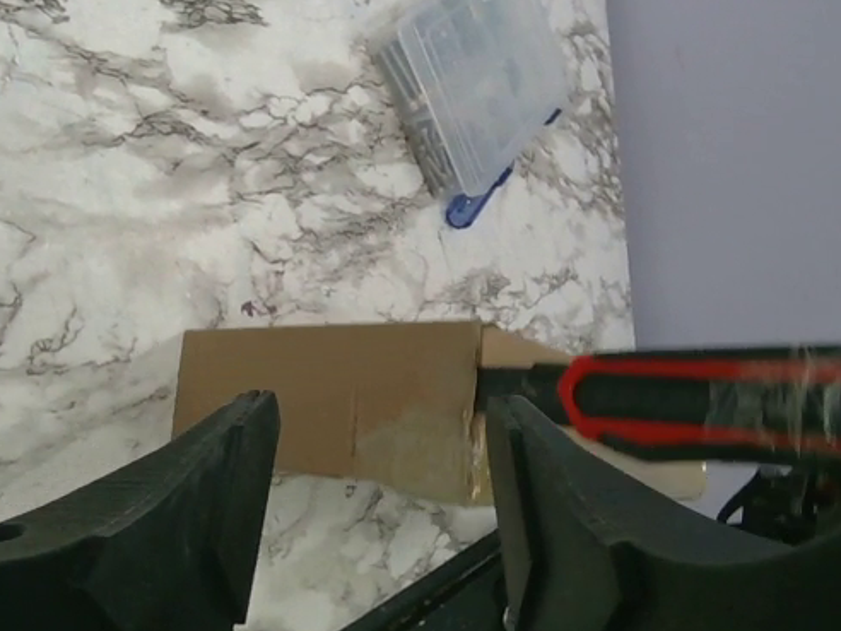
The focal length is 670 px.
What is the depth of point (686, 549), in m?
0.064
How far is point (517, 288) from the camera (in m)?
0.619
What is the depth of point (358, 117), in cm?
45.7
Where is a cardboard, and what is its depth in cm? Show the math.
Location: (376, 399)
Edges: (350, 477), (380, 326)
Size in the image = sqrt((380 - 350)**2 + (477 - 326)**2) = 154 px
Physical size ~ 5.9 cm
Distance from the camera = focal length * physical size / size in the image = 670 * 5.9 / 154 = 25.7 cm
